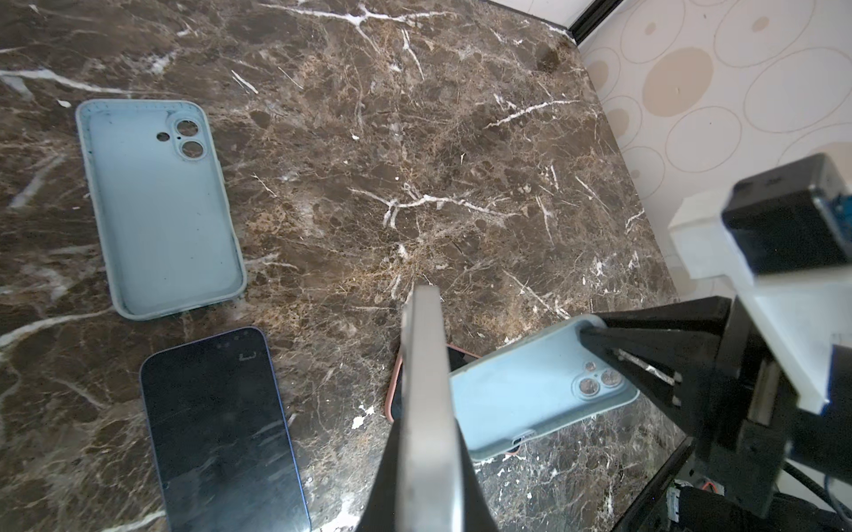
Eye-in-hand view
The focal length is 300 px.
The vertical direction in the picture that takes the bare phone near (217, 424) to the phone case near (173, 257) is up.
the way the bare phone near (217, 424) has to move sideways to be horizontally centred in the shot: right.
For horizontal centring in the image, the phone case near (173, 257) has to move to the right.
